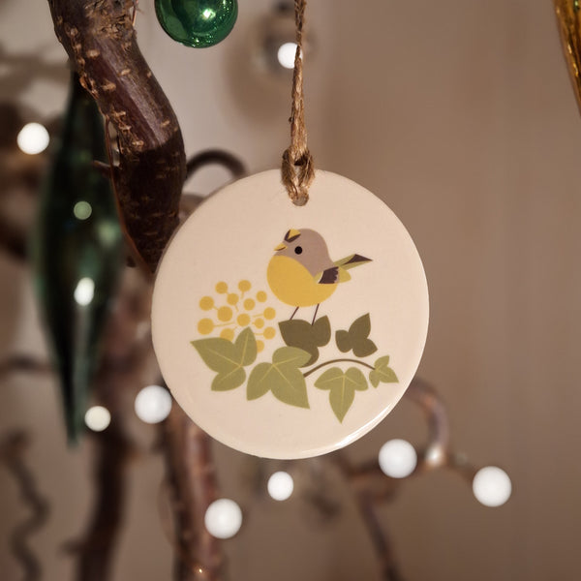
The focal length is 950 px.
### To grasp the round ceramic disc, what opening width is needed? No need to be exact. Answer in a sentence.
The physical width of the round ceramic disc comes out to 0.07 m.

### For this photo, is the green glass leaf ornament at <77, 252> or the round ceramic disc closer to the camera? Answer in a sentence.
Of the green glass leaf ornament at <77, 252> and the round ceramic disc, the camera is closer to the round ceramic disc.

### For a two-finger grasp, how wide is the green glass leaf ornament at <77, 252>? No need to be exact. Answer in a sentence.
Edge to edge, the green glass leaf ornament at <77, 252> spans 0.03 m.

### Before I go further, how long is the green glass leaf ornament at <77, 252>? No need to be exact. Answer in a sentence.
The maximum extent of the green glass leaf ornament at <77, 252> is roughly 0.14 m.

